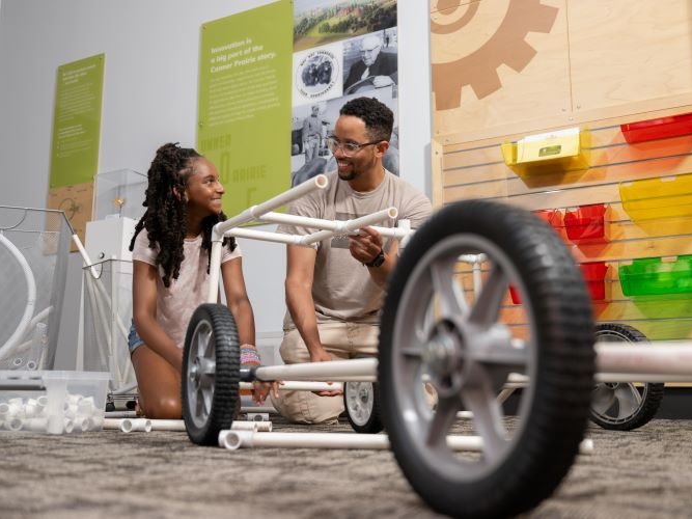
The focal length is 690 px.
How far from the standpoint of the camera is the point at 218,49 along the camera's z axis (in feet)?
10.3

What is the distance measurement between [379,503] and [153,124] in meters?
2.90

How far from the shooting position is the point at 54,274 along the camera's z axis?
2.13 metres

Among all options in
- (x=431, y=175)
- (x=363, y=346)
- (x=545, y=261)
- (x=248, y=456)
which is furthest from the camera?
(x=431, y=175)

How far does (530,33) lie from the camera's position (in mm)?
2445

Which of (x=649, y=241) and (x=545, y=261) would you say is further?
(x=649, y=241)

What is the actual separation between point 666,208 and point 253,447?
1511 millimetres

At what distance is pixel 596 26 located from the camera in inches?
92.1

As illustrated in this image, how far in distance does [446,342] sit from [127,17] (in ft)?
10.9

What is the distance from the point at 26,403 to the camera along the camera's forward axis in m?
1.61

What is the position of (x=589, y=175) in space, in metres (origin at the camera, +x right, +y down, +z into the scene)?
(0.79, -0.27, 2.24)

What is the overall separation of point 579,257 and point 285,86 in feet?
4.73

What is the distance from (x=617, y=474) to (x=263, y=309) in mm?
2028

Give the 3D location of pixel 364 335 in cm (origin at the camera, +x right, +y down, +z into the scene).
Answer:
(6, 23, 205)

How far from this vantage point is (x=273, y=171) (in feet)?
9.45

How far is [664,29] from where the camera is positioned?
2.24 meters

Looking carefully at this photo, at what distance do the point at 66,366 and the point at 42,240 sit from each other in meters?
1.24

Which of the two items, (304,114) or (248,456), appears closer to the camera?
(248,456)

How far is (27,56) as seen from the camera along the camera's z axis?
3766 mm

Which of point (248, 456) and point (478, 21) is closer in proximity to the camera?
point (248, 456)

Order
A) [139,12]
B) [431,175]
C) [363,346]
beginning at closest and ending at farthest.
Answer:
[363,346], [431,175], [139,12]

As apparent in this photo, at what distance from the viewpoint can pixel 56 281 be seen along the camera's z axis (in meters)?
2.13

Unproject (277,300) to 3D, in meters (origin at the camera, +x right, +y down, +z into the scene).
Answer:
(-0.28, 0.16, 2.77)
